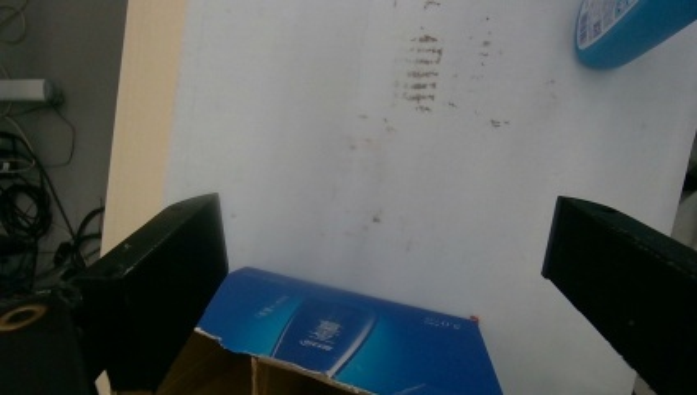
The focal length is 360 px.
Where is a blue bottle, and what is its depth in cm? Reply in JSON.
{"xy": [623, 27], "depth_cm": 24.2}
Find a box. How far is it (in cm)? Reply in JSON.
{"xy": [313, 339], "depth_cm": 24.7}
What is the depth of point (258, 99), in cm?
37.8
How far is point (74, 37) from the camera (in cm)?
122.3
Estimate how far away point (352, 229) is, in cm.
36.4
